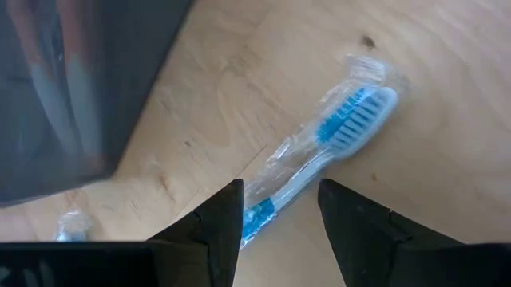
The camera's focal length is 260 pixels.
To point the jaws dead-on at the toothbrush, how much should they move horizontally and vertically in the end effector's frame?
(1) 2.2 centimeters right, then 2.8 centimeters up (2) 2.2 centimeters left, then 2.8 centimeters up (3) 2.2 centimeters left, then 2.8 centimeters down (4) 2.2 centimeters right, then 2.8 centimeters down
Answer: (1)
If I'm looking through this camera, how far away is the toothbrush?
(1) 9.3 centimeters (2) 17.9 centimeters
Answer: (1)
